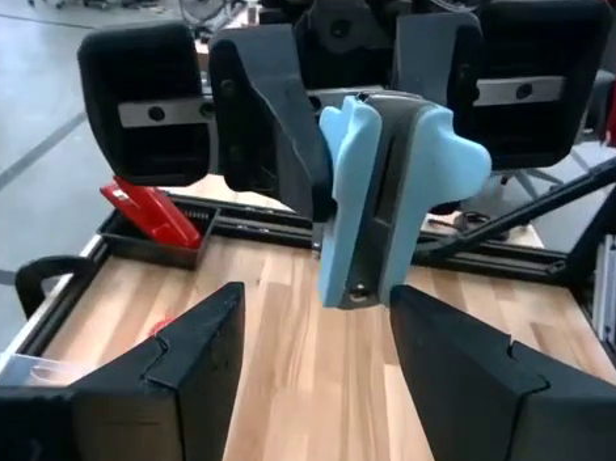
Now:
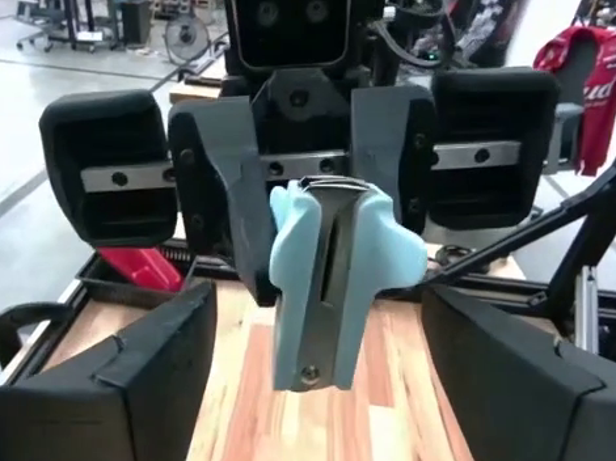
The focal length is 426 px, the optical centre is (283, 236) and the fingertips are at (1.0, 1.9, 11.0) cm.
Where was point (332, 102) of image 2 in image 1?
[372, 34]
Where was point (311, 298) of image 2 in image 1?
[365, 212]
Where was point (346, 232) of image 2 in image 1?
[402, 147]
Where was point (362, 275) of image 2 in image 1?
[417, 190]
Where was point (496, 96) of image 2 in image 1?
[544, 26]
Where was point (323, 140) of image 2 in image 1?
[361, 76]
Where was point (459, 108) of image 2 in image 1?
[503, 42]
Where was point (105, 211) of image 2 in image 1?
[141, 148]
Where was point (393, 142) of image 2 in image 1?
[440, 69]
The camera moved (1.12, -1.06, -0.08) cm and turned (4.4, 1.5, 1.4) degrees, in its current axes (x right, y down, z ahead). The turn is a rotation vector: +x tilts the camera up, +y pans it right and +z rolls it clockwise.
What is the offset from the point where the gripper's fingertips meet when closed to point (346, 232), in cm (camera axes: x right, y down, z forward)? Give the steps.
In image 1: (402, 147)
Lens distortion: small
Without the rotation = (402, 147) rotated by (-4.4, -1.5, -1.4) degrees = (387, 178)
Parallax in y = 178 - 232 = -54 px
Pixels from centre = 178 - 236 = -58 px
Depth = (focal length × move down - pixels from centre × move ahead) / parallax = (426 × (-1.06) - (-58) × (-0.08)) / (-54) = (-451.56 - 4.64) / (-54) = -456.2 / (-54) = 8.4 cm
Right of the camera = (x - centre x) × depth / focal length = (346 - 283) × 8.4 / 426 = 1.2 cm
Down from the camera = (y - centre y) × depth / focal length = (232 - 236) × 8.4 / 426 = -0.1 cm
Offset = (right, down, depth) - fingertips = (1.2, -0.1, 8.4) - (1.0, 1.9, 11.0) = (0.2, -2.0, -2.6) cm
Would closing now pinch that exact spot? no
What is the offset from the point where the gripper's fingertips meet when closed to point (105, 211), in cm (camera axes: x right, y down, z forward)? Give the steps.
In image 1: (141, 148)
Lens distortion: small
Without the rotation = (141, 148) rotated by (-4.4, -1.5, -1.4) degrees = (129, 185)
Parallax in y = 185 - 211 = -26 px
Pixels from centre = 185 - 236 = -51 px
Depth = (focal length × move down - pixels from centre × move ahead) / parallax = (426 × (-1.06) - (-51) × (-0.08)) / (-26) = (-451.56 - 4.08) / (-26) = -455.64 / (-26) = 17.5 cm
Right of the camera = (x - centre x) × depth / focal length = (105 - 283) × 17.5 / 426 = -7.3 cm
Down from the camera = (y - centre y) × depth / focal length = (211 - 236) × 17.5 / 426 = -1.0 cm
Offset = (right, down, depth) - fingertips = (-7.3, -1.0, 17.5) - (1.0, 1.9, 11.0) = (-8.3, -2.9, 6.5) cm
Would closing now pinch that exact spot? no
